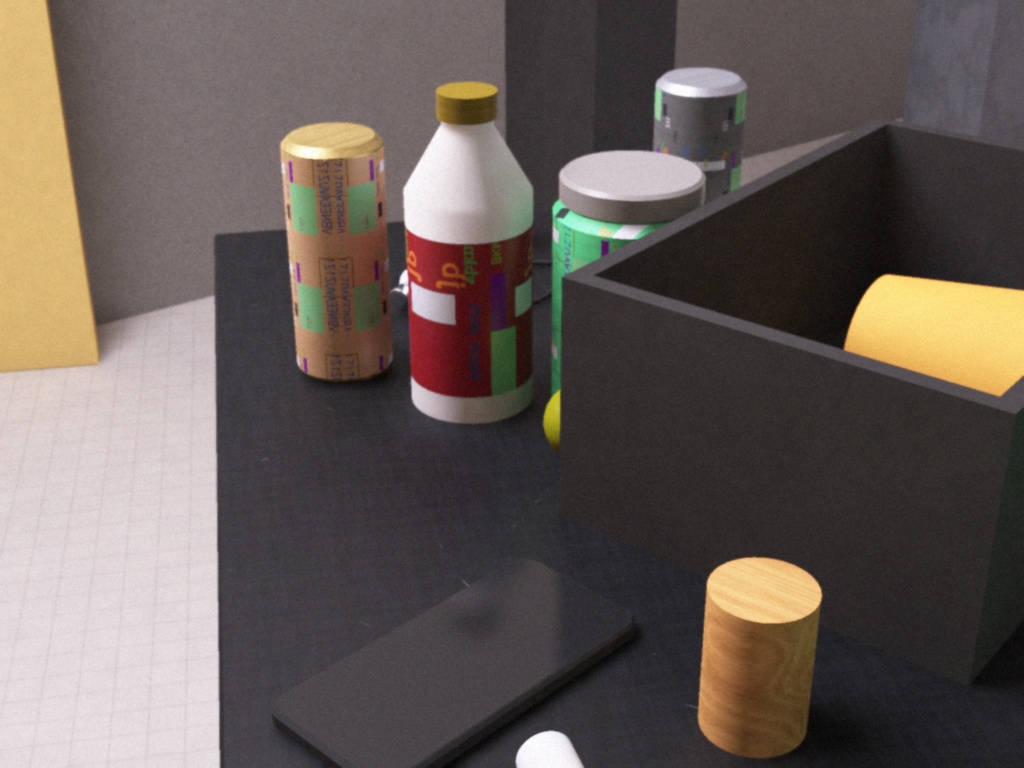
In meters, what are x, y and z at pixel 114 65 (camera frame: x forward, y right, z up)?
(2.793, -0.763, 0.611)

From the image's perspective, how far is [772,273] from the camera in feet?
2.491

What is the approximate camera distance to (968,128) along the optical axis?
6.634 ft

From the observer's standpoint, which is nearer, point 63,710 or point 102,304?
point 63,710

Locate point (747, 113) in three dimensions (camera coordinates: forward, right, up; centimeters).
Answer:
(386.4, 62.5, 71.8)

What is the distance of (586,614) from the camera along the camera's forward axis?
59.4 cm

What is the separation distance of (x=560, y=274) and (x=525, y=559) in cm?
16.3

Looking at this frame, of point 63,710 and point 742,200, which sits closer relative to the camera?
point 742,200

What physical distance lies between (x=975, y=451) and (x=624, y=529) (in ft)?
0.583

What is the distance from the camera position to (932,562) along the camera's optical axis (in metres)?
0.555

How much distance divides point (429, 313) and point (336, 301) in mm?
62

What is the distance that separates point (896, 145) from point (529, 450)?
0.923 feet

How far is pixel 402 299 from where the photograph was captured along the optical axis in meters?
0.876

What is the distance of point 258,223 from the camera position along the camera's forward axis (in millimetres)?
3109

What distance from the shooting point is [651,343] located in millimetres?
605

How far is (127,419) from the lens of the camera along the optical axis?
261.4 centimetres

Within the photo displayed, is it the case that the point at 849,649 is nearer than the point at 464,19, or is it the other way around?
the point at 849,649
